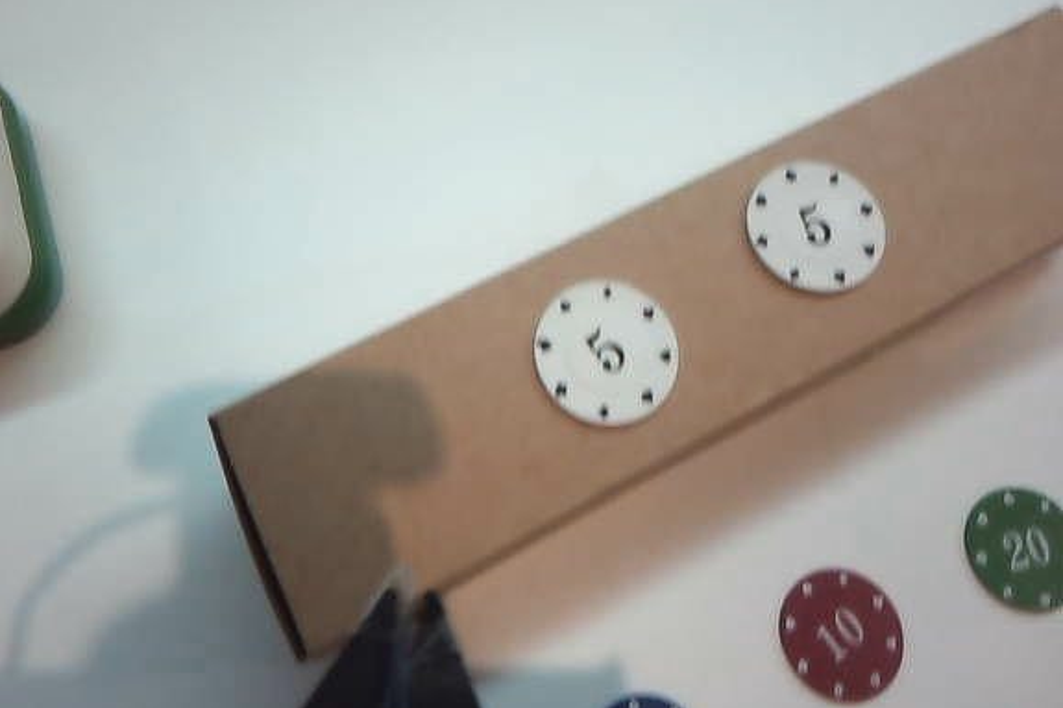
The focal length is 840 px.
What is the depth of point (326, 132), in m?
0.319
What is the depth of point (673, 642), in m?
0.265
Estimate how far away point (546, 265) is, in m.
0.233
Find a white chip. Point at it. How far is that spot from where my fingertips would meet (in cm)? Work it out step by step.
Where the fingertips would meet: pixel (404, 627), depth ~ 9.5 cm
White chip: pixel (605, 342), depth ~ 22.3 cm
Forward = object depth - fingertip depth = 22.3 - 9.5 = 12.8 cm
Right of the fingertips ~ 4.1 cm
Down from the fingertips ~ -2.4 cm
Distance = sqrt(forward**2 + right**2 + down**2) = sqrt(12.8**2 + 4.1**2 + (-2.4)**2) = 13.7 cm
